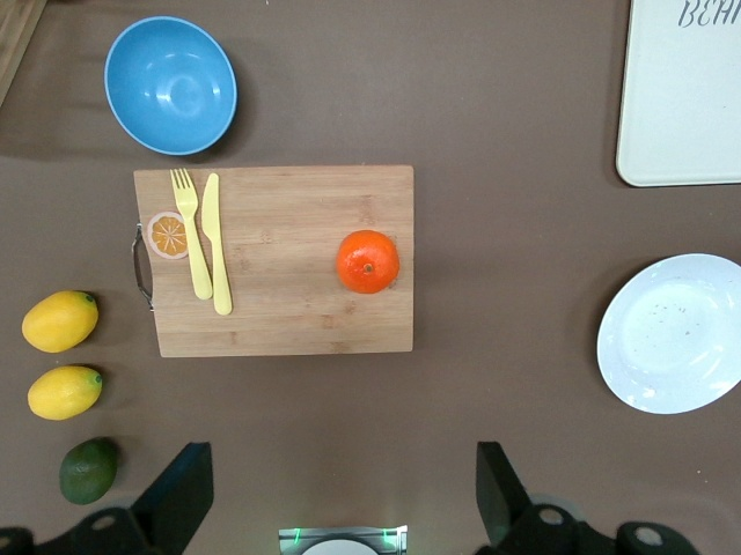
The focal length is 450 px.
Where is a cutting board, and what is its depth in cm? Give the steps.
Pixel: (286, 216)
Edges: (150, 264), (414, 257)
Apparent span = √((414 − 150)² + (264 − 257)²) = 264 px
Physical span ≈ 32.4 cm
Distance = focal length × physical span ÷ apparent span = 450 × 32.4 ÷ 264 = 55.2 cm
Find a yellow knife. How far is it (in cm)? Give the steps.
Pixel: (210, 213)
Edges: (207, 180), (222, 314)
Apparent span = √((222 − 207)² + (314 − 180)²) = 135 px
Physical span ≈ 16.5 cm
Distance = focal length × physical span ÷ apparent span = 450 × 16.5 ÷ 135 = 55.0 cm
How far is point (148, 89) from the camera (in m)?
0.49
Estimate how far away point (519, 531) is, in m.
0.10
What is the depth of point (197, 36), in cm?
46.2
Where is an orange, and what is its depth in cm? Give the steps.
Pixel: (366, 263)
Edges: (367, 230), (367, 293)
Apparent span = 293 − 230 = 63 px
Physical span ≈ 7.1 cm
Distance = focal length × physical span ÷ apparent span = 450 × 7.1 ÷ 63 = 50.7 cm
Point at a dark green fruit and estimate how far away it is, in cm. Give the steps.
Pixel: (88, 467)
Edges: (88, 441), (88, 503)
Apparent span = 503 − 441 = 62 px
Physical span ≈ 8.0 cm
Distance = focal length × physical span ÷ apparent span = 450 × 8.0 ÷ 62 = 58.1 cm
